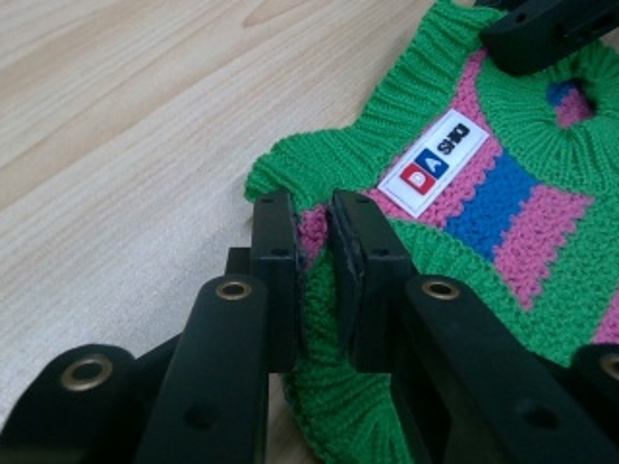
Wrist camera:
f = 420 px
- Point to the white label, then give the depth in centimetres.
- (434, 161), 12 centimeters
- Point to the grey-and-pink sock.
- I can't tell, because I don't see any grey-and-pink sock.
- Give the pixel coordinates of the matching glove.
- No matching glove in view, so I can't say.
